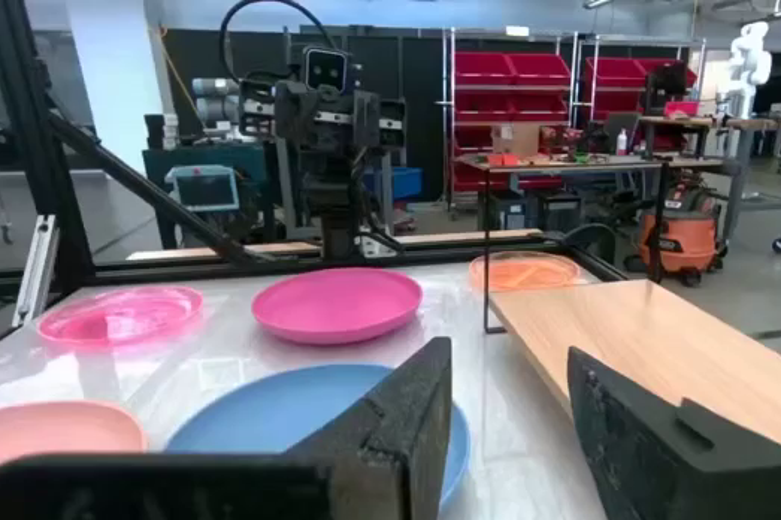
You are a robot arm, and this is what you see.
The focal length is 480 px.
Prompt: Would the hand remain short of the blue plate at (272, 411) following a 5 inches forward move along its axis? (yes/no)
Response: Yes.

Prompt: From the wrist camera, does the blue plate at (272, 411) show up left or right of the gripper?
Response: Hmm, left.

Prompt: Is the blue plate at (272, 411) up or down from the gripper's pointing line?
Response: It's down.

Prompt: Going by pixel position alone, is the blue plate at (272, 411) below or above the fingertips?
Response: The blue plate at (272, 411) appears below the fingertips in the picture.

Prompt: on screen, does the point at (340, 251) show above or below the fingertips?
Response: In the photo, the point at (340, 251) is above the fingertips.

